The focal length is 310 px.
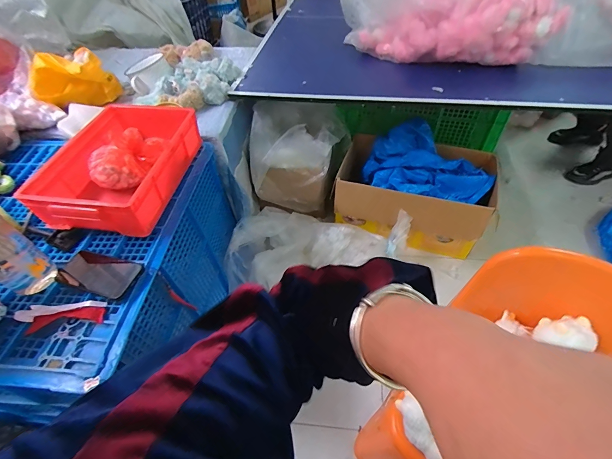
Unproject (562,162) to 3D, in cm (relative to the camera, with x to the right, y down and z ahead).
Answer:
(121.7, -31.9, 148.2)

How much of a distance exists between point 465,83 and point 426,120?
0.539 feet

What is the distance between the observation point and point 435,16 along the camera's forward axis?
94.8cm

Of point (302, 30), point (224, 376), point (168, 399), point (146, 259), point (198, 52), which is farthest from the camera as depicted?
point (302, 30)

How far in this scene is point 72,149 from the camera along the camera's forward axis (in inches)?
26.98

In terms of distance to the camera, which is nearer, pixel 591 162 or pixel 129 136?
pixel 129 136

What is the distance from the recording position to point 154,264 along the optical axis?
2.051 ft

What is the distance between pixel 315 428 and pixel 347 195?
770 millimetres

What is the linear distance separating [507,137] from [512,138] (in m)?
0.024

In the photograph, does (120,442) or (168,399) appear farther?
(168,399)

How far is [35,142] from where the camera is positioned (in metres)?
0.882

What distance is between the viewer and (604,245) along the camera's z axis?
1130 millimetres

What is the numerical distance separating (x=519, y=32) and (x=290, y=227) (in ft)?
2.921

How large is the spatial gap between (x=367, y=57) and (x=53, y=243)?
1.145 m

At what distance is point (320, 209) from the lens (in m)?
1.281

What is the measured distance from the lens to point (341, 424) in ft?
2.806

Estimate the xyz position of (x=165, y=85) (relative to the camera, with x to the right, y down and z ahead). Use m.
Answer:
(-0.451, -0.464, 1.005)

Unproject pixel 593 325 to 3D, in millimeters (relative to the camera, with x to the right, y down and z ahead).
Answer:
(461, 153, 500)

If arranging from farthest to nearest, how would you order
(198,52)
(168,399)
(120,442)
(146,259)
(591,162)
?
(591,162) → (198,52) → (146,259) → (168,399) → (120,442)

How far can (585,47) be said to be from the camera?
2.966 feet

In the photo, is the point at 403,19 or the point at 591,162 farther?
the point at 591,162

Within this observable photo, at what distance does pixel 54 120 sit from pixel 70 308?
0.642 m

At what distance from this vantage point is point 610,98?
0.994 meters
